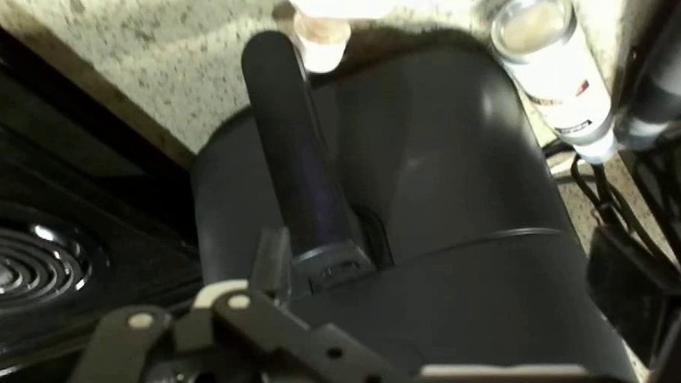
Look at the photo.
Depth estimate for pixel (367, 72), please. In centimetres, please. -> 36.5 centimetres
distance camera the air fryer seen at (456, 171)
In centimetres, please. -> 32.3 centimetres
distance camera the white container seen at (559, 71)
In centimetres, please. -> 36.1 centimetres
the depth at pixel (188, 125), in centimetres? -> 41.1 centimetres
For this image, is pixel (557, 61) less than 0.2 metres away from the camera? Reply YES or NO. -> NO
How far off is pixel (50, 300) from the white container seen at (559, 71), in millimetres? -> 438 millimetres
